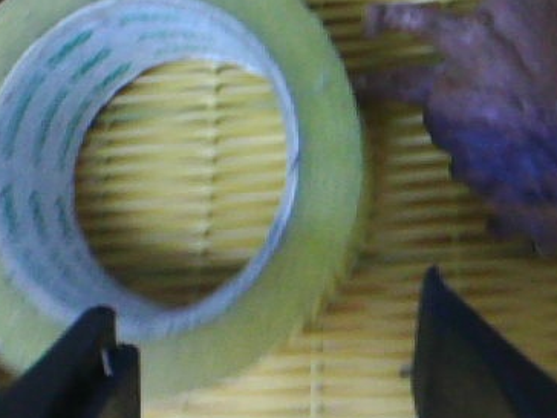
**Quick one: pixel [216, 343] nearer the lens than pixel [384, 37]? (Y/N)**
Y

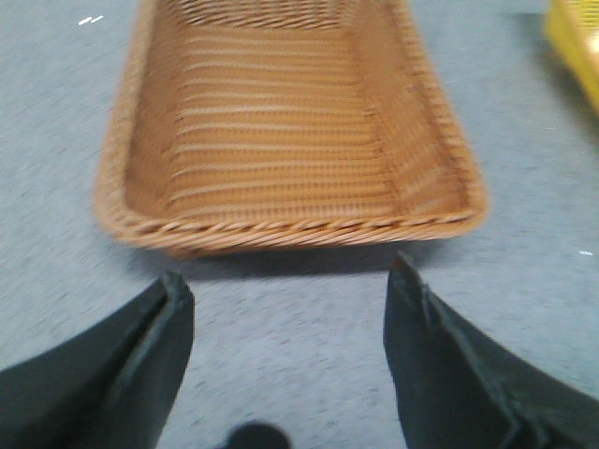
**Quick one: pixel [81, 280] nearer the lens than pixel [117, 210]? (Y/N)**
N

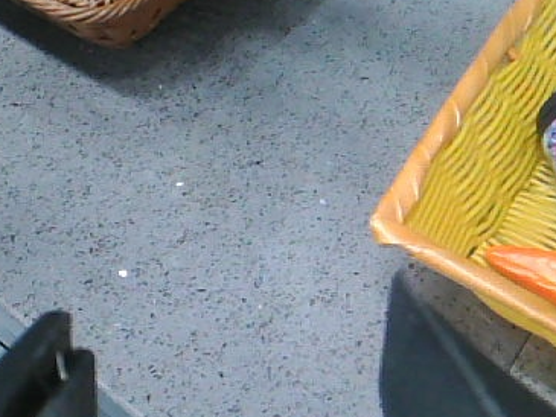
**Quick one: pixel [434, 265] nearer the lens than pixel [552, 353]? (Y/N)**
Y

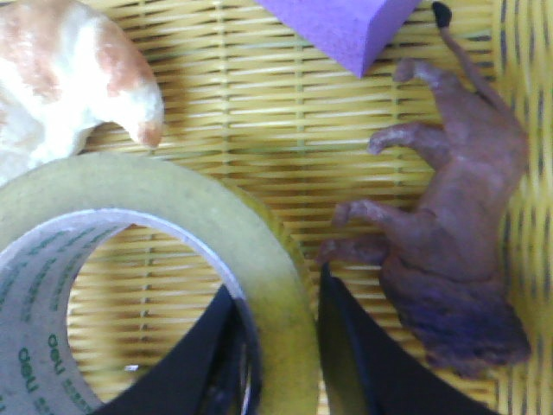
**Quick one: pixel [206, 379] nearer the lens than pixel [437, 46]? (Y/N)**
Y

